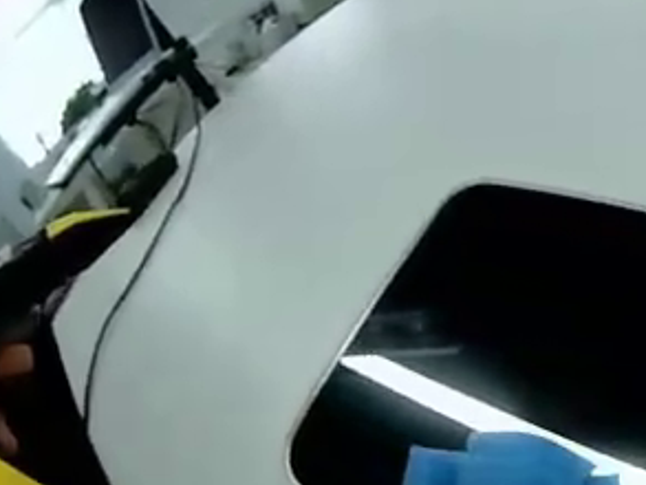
sensor-to-point <607, 91> distance - 8.8 inches.
point <384, 236> depth value - 9.2 inches.
point <565, 426> depth value - 4.7 inches.
point <342, 38> ↔ point <644, 120> distance - 17.1 inches.
